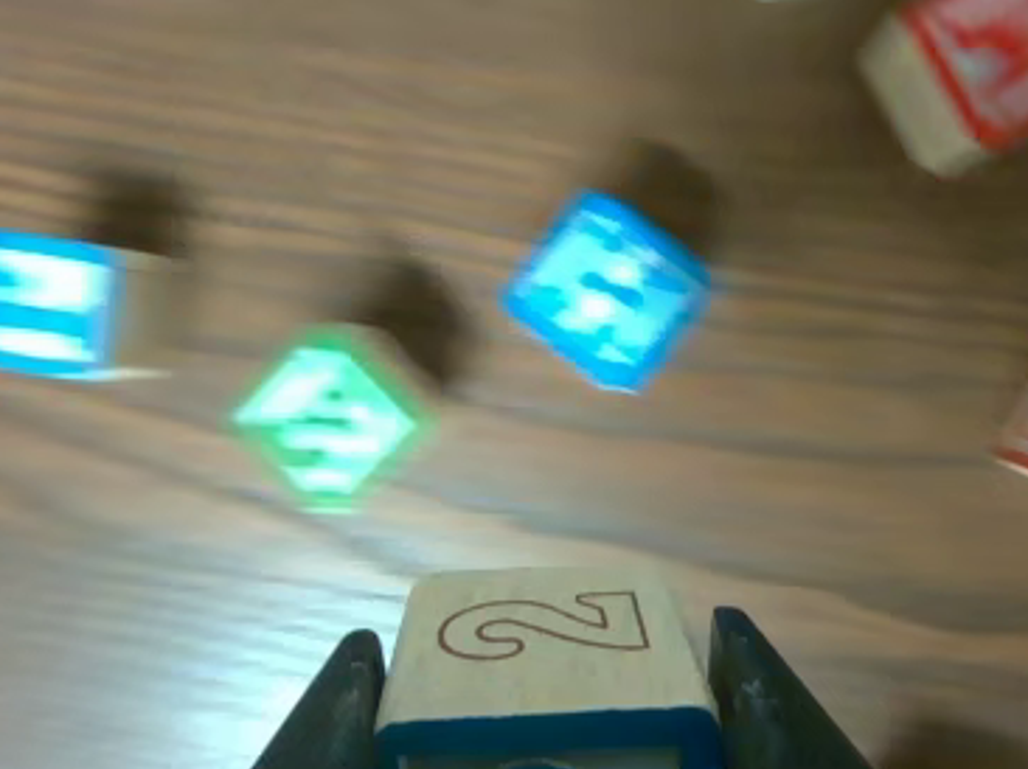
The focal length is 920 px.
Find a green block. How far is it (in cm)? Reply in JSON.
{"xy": [335, 413], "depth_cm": 19.0}
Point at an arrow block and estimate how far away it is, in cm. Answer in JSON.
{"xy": [60, 301], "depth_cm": 19.6}
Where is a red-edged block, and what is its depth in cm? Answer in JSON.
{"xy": [990, 60], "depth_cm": 17.3}
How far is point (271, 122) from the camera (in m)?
0.220
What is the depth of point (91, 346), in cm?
19.8
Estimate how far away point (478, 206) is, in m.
0.216
